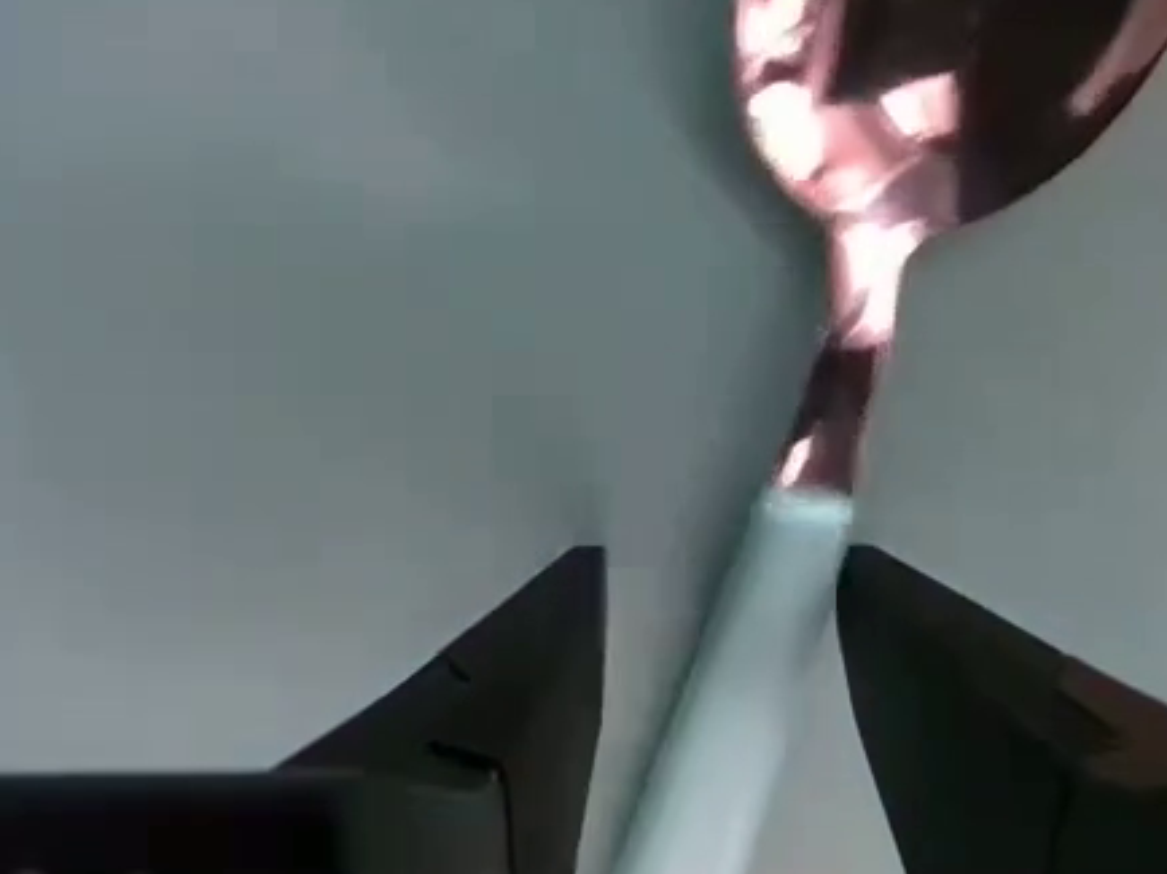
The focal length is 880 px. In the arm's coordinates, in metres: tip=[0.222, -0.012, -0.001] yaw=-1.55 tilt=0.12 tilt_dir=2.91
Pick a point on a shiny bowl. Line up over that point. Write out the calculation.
Shiny bowl: pixel (961, 76)
Spot straight below the gripper: (746, 593)
Offset right in the image: about 0.017 m
Offset up in the image: about 0.060 m
Image right, in the arm's axes = (cos(yaw), sin(yaw)) = (cos(-1.55), sin(-1.55)) = (0.021, -1.000)
Image up, in the arm's axes = (-sin(yaw), cos(yaw)) = (1.000, 0.021)
Move = offset right * image right + offset up * image up = 0.017 * (0.021, -1.000) + 0.060 * (1.000, 0.021) = (0.060, -0.016) m
Goal = tip + move = (0.222, -0.012) + (0.060, -0.016) = (0.282, -0.028) m
Length of the move = sqrt(0.060^2 + (-0.016)^2) = 0.062 m
Lined up to begin with (within 0.02 m)? 0.062 >= 0.02, so no
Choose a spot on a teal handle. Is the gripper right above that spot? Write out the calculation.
Teal handle: pixel (746, 692)
Spot straight below the gripper: (746, 593)
Offset right in the image: about 0.001 m
Offset up in the image: about -0.013 m
Image right, in the arm's axes = (cos(yaw), sin(yaw)) = (cos(-1.55), sin(-1.55)) = (0.021, -1.000)
Image up, in the arm's axes = (-sin(yaw), cos(yaw)) = (1.000, 0.021)
Move = offset right * image right + offset up * image up = 0.001 * (0.021, -1.000) + (-0.013) * (1.000, 0.021) = (-0.013, -0.001) m
Goal = tip + move = (0.222, -0.012) + (-0.013, -0.001) = (0.209, -0.013) m
Length of the move = sqrt((-0.013)^2 + (-0.001)^2) = 0.013 m
Lined up (within 0.02 m)? 0.013 < 0.02, so yes
